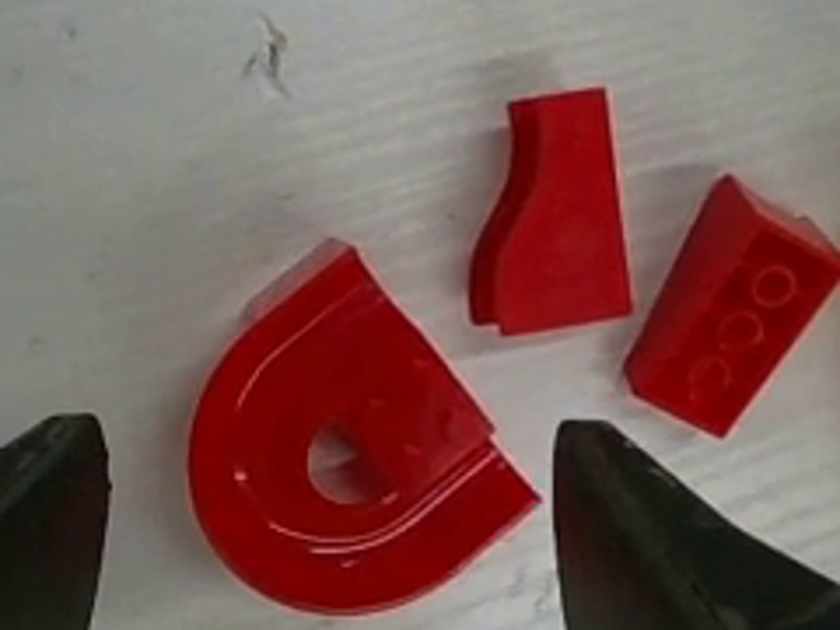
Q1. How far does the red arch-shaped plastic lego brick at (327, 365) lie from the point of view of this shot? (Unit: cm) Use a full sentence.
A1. The red arch-shaped plastic lego brick at (327, 365) has a depth from the camera of 17.8 cm.

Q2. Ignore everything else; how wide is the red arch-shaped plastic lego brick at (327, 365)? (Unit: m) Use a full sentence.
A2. From the image, the width of the red arch-shaped plastic lego brick at (327, 365) is estimated at 0.038 m.

